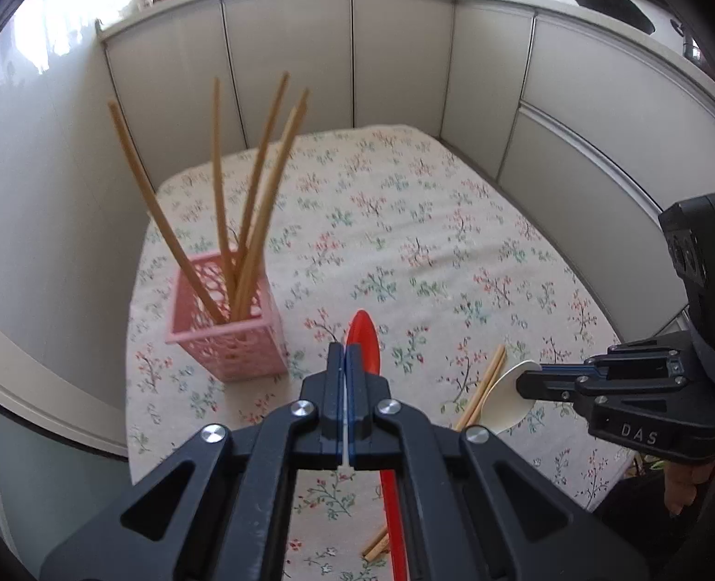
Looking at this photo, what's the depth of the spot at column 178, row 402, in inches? approx. 8.6 inches
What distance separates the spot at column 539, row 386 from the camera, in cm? approx. 15.0 centimetres
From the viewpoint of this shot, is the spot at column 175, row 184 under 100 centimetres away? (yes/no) yes
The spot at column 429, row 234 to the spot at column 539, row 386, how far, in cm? approx. 25.3 centimetres
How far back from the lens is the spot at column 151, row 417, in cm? approx. 20.3 centimetres
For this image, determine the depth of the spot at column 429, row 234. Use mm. approx. 362 millimetres
